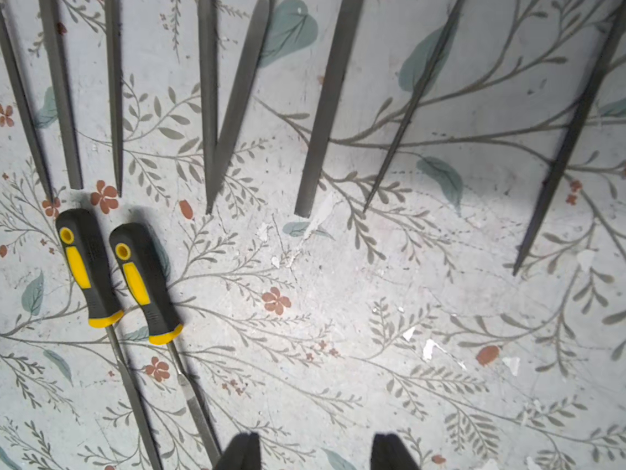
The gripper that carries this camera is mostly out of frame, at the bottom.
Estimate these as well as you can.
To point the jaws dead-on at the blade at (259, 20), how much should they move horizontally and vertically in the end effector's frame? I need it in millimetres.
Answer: left by 27 millimetres / up by 95 millimetres
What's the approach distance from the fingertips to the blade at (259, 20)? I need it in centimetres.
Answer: about 12 centimetres
